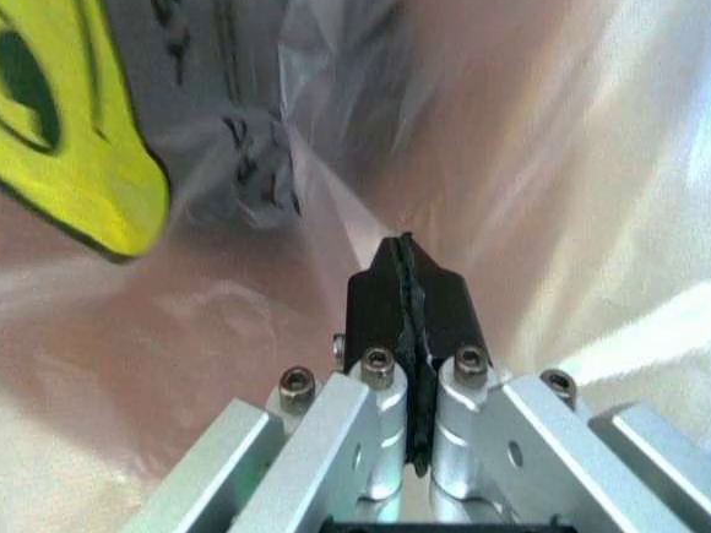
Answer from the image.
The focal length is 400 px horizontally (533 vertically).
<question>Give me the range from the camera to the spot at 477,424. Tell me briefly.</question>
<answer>86 mm from the camera.</answer>
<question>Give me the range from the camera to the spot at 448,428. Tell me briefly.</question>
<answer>91 mm from the camera.</answer>
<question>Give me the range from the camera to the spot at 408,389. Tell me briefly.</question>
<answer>99 mm from the camera.</answer>
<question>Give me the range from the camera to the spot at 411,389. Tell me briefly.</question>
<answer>100 mm from the camera.</answer>
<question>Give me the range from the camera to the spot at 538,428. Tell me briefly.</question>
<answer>67 mm from the camera.</answer>
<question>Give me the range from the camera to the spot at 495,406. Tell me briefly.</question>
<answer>79 mm from the camera.</answer>
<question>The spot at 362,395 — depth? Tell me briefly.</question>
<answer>Around 78 mm.</answer>
